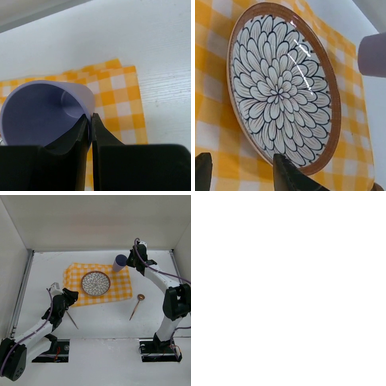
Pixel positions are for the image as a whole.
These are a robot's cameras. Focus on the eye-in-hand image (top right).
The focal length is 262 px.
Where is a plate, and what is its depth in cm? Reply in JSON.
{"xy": [282, 86], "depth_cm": 33.4}
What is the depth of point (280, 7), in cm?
31.2
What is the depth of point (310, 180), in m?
0.102
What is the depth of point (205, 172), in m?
0.134
